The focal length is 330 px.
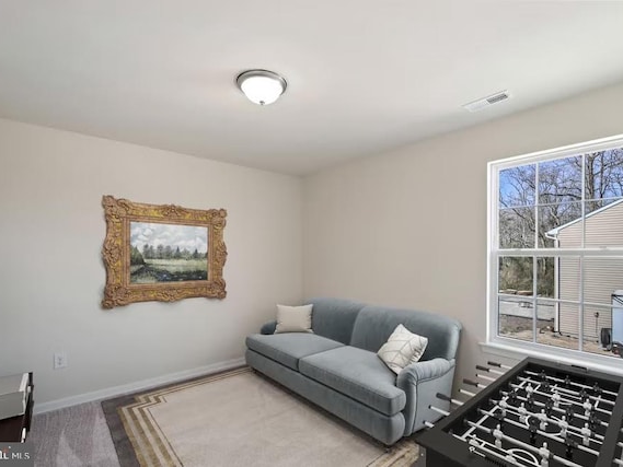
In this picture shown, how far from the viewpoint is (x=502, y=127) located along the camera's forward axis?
2.68 m

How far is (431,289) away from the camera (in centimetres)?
312

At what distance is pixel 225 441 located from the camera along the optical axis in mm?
2415

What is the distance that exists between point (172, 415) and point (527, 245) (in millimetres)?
3241

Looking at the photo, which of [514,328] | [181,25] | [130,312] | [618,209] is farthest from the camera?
[130,312]

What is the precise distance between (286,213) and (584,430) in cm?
378

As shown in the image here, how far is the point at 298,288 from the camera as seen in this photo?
15.5ft

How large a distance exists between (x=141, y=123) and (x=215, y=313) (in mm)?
2196

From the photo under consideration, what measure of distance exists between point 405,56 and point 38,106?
8.74 feet

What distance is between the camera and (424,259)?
319 centimetres

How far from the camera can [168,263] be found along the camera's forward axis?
353 centimetres

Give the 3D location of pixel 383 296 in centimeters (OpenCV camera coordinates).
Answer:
(78, 68, 355)

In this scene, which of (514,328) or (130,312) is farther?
(130,312)

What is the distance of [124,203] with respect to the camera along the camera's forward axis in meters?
3.24

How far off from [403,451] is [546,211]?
2089 millimetres

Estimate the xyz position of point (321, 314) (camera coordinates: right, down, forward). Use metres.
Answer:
(0.11, 0.95, 3.87)

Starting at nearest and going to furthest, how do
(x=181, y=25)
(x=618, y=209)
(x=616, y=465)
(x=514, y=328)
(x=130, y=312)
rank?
(x=616, y=465) < (x=181, y=25) < (x=618, y=209) < (x=514, y=328) < (x=130, y=312)

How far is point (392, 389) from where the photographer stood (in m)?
2.32

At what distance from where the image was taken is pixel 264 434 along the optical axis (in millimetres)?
2505

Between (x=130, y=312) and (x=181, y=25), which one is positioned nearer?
(x=181, y=25)

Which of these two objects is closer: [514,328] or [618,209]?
[618,209]

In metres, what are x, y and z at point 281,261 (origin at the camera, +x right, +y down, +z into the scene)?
(-0.41, 0.39, 4.53)

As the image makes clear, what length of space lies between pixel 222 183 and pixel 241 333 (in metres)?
1.87
